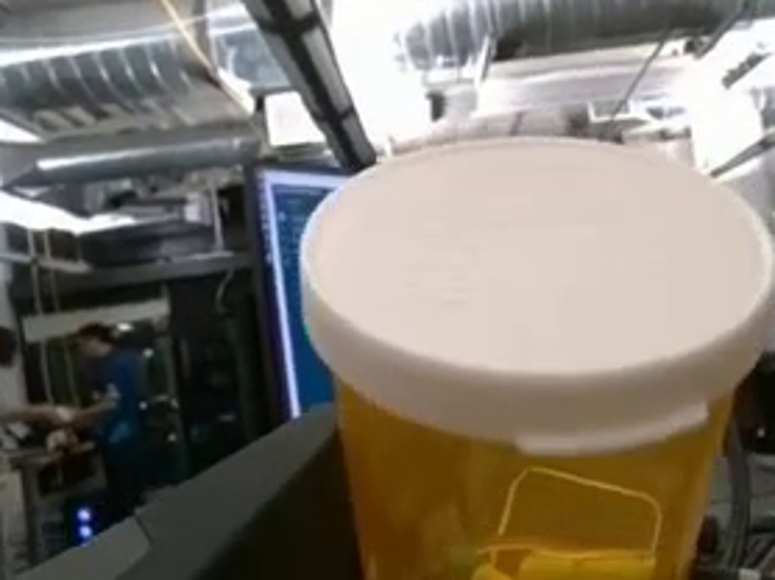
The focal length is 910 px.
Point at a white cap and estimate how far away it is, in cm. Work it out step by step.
Pixel: (539, 274)
Edge pixels: (303, 282), (767, 308)
Size in pixels = √((767 − 303)² + (308 − 282)²) = 465 px
Real size ≈ 4.0 cm
Distance = focal length × real size ÷ size in pixels = 910 × 4.0 ÷ 465 = 7.8 cm
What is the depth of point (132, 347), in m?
5.540
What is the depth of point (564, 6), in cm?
394.6
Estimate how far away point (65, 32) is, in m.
3.940
